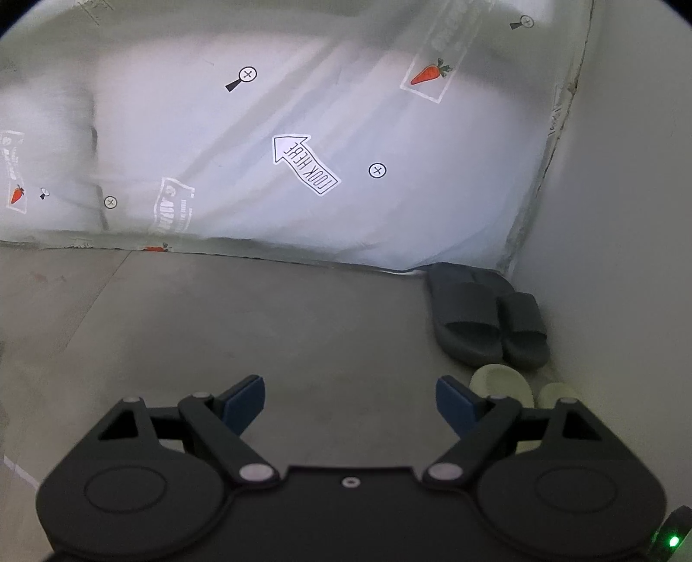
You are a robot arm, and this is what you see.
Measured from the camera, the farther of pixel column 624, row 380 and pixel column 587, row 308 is pixel column 587, row 308.
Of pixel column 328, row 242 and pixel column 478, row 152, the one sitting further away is pixel column 328, row 242.
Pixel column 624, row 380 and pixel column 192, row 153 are thirty-one inches apart.
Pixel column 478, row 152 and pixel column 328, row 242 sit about thirteen inches from each other.
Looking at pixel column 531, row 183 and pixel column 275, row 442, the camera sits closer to pixel column 275, row 442.
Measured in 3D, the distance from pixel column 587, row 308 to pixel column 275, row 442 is twenty inches.
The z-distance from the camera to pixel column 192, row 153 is eighteen inches.
